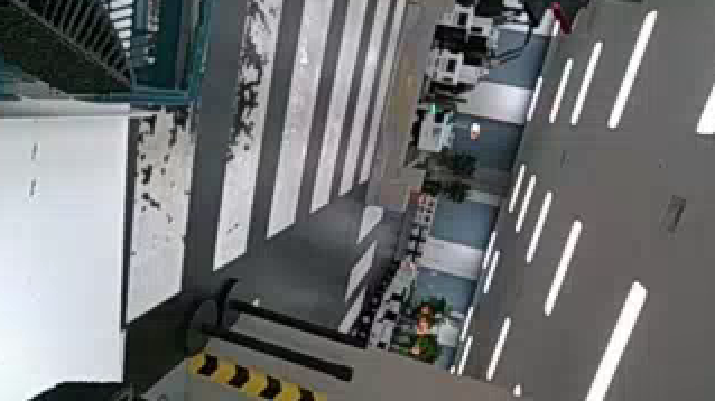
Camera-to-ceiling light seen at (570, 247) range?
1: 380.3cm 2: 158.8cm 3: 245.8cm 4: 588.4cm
4
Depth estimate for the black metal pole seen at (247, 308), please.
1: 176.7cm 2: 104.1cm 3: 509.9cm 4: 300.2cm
4
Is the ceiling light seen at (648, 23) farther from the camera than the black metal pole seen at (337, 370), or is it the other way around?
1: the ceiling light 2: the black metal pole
1
